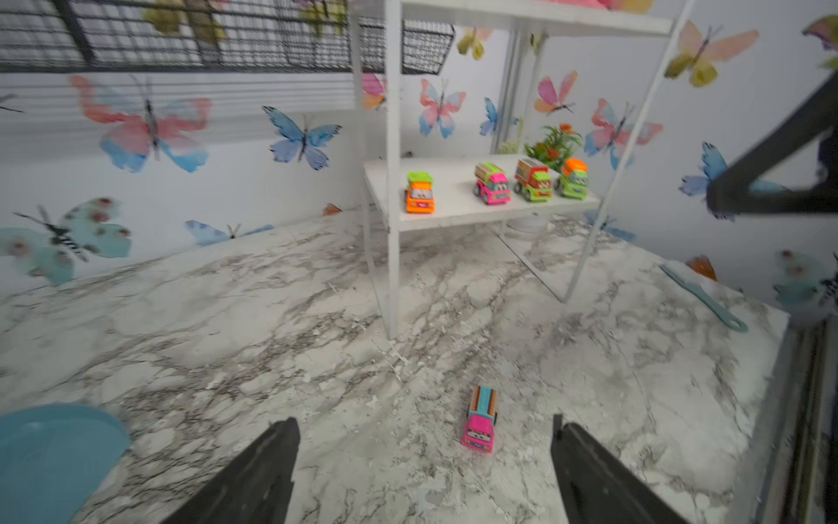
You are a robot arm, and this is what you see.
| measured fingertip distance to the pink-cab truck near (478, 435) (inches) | 8.4 |
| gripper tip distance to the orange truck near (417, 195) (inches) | 9.3 |
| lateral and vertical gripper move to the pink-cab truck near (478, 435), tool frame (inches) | right 2.1 and down 6.7 |
